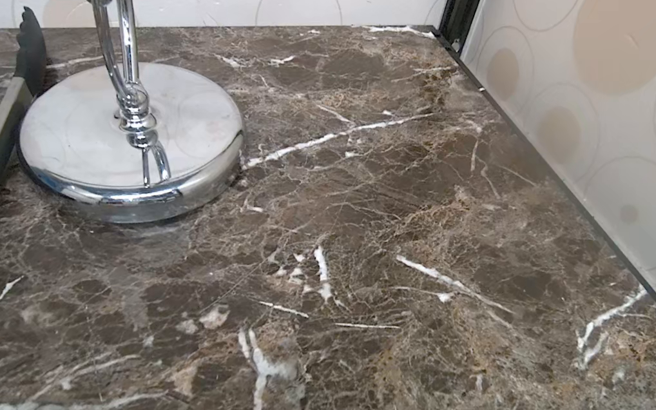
| farther item, point x=369, y=155 vs point x=417, y=354 | Point x=369, y=155 |
| straight-line distance point x=612, y=67 to point x=234, y=113 | 348 mm |
| line length point x=369, y=155 to point x=595, y=238 | 195 mm |
| distance from point x=3, y=132 to point x=417, y=354 | 295 mm |
| point x=595, y=238 vs point x=612, y=67 farther | Point x=612, y=67 |
| nearer item, point x=234, y=113 vs point x=57, y=5 | Point x=234, y=113 |
| camera range to point x=3, y=132 | 304 mm |
